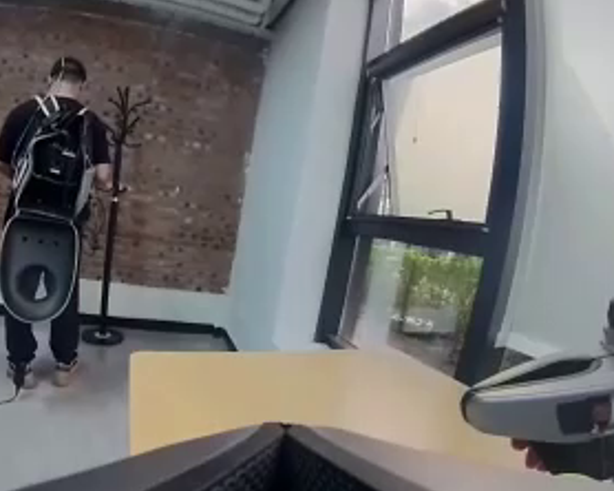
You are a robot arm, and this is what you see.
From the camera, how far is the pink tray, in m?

not in the image

